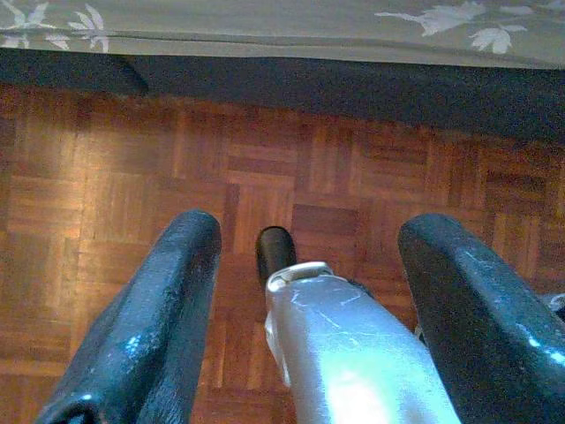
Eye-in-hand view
(1) Depth of the spot at pixel [77, 256] from the viewer, in mm? No need to be exact. Answer in JSON.
Solution: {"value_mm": 646}
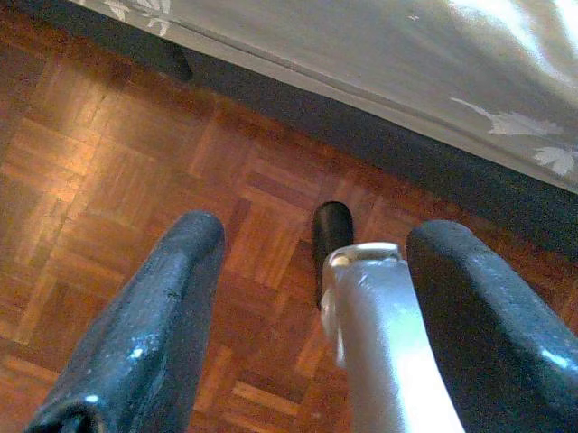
(2) Depth of the spot at pixel [200, 81] from the viewer, in mm? No need to be exact. Answer in JSON.
Solution: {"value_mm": 591}
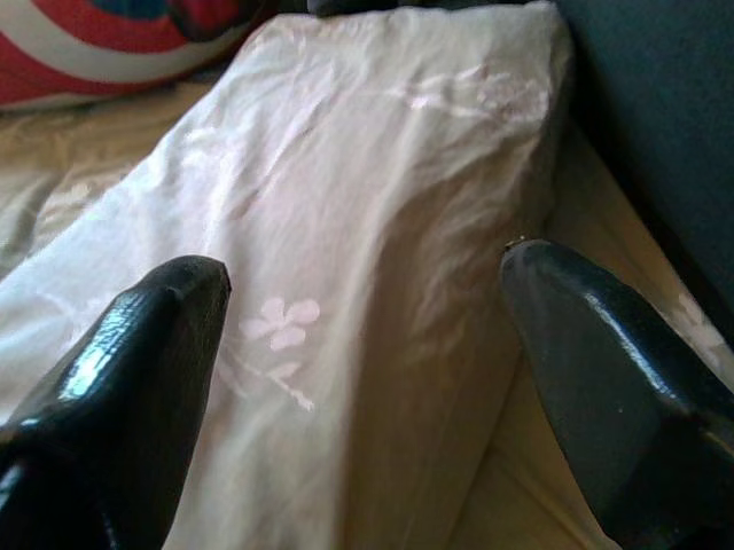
(3) Depth of the spot at pixel [395, 422] from the viewer, in mm? No need to be exact. Answer in JSON.
Solution: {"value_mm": 221}
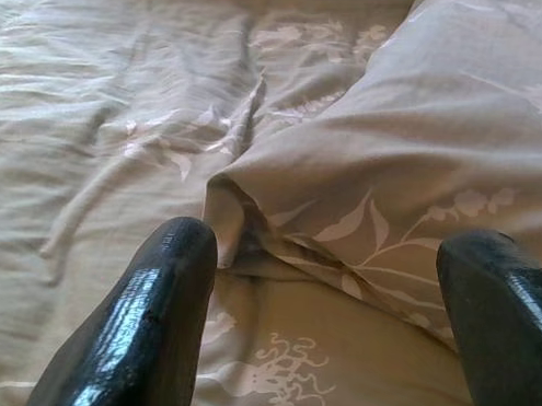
(4) Depth of the spot at pixel [166, 1] from the viewer, in mm? No need to be exact. Answer in JSON.
Solution: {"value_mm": 613}
